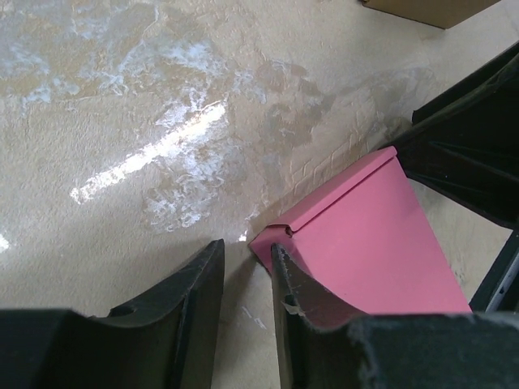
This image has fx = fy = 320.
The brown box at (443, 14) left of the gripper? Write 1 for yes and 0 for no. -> 0
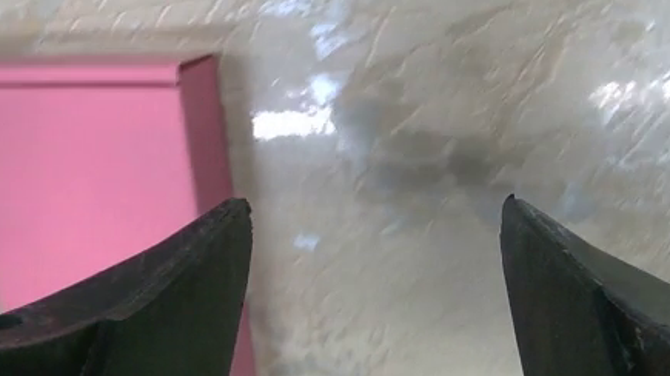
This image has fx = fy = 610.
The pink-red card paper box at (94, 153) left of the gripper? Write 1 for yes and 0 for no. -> 1
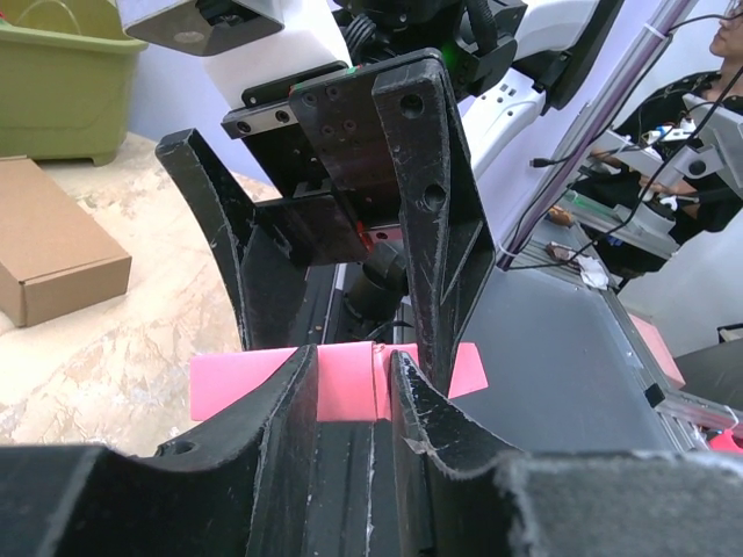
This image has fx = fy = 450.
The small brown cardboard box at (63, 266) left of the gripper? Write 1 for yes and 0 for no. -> 1
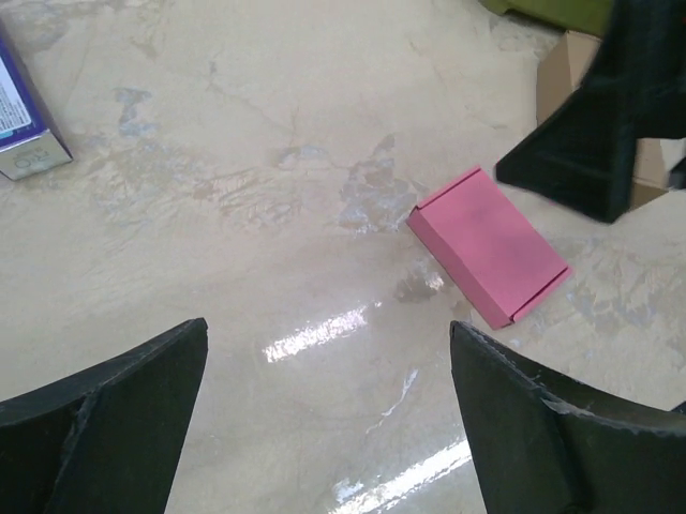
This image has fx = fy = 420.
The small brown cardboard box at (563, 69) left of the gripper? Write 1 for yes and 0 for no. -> 0
